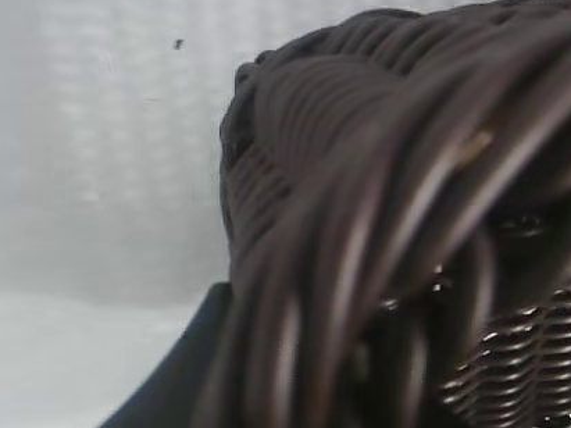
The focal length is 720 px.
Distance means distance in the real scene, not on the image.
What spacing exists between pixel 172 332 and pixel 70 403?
0.037 m

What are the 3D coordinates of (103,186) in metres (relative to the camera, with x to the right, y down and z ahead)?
(-0.052, -0.008, 0.205)

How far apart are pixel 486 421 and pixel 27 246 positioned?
150 millimetres

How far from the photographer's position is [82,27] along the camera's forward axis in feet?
0.615

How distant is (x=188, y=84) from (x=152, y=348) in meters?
0.085

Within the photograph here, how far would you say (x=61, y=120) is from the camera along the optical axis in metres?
0.195

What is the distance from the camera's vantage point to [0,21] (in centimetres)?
18.1

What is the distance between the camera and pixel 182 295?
226 millimetres

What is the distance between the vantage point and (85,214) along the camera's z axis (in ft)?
0.678

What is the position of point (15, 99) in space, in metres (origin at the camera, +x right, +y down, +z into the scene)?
(-0.071, -0.030, 0.189)

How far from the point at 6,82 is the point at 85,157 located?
0.095 ft

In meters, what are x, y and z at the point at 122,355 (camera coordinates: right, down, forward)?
(-0.051, 0.044, 0.228)

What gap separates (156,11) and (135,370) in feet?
0.367

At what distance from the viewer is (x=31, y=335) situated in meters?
0.215

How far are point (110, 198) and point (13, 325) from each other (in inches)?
1.85

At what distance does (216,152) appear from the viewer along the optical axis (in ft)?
0.697

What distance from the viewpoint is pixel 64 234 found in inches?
8.15

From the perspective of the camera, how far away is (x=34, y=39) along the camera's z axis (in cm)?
18.5
